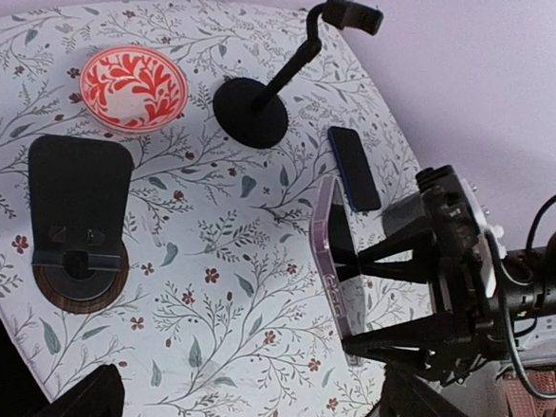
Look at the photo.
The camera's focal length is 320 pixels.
<question>Checking: how far is the low stand @ (249, 108) from my camera right now? Answer in inches. Just the number.</question>
<answer>16.4</answer>
<question>Checking: how far is the phone @ (361, 190) from my camera right now? Answer in inches. Just the number.</question>
<answer>19.3</answer>
<question>sideways and vertical correction to aim the gripper at the low stand @ (249, 108)? Answer in inches. Just the number. Positive means left and down.</question>
<answer>(+0.1, -1.9)</answer>
